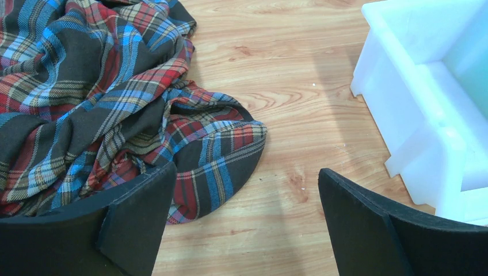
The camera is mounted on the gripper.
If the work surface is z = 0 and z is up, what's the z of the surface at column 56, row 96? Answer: 0.070 m
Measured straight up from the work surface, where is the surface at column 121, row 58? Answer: 0.060 m
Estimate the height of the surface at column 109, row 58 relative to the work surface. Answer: 0.060 m
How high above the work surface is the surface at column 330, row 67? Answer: 0.000 m
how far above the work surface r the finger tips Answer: 0.074 m
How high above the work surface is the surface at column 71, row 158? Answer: 0.062 m
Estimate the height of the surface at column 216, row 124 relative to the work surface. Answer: 0.029 m
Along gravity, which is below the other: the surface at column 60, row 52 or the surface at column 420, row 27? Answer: the surface at column 420, row 27
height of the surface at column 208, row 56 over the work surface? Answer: 0.000 m
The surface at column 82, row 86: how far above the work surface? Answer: 0.065 m
